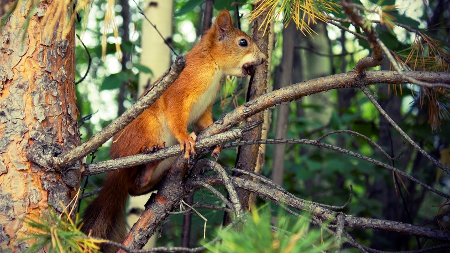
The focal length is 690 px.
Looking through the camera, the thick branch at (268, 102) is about 24.5 inches away.
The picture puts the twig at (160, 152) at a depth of 25.0 inches.
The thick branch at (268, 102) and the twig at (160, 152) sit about 4.3 inches from each other.
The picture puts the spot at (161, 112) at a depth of 31.9 inches.
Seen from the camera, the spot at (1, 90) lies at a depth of 24.9 inches.
